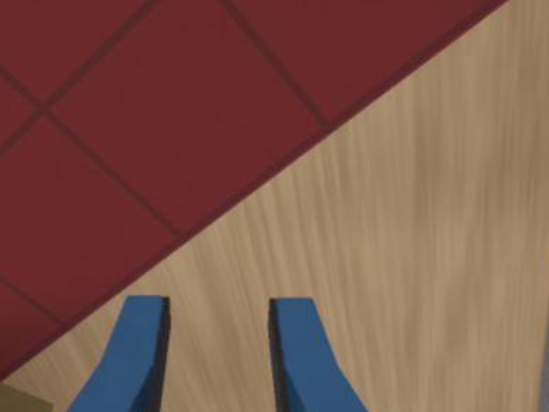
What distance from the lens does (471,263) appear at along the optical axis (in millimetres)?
154

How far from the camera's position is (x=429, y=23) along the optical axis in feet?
0.392

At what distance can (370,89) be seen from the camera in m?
0.125

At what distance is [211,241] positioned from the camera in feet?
0.468

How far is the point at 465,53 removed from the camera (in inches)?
4.88

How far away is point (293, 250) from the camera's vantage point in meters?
0.147

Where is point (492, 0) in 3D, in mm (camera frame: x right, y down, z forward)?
(47, -45, 119)

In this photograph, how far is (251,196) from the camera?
0.137m

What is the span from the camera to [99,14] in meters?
0.110

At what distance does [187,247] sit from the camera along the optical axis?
0.468ft
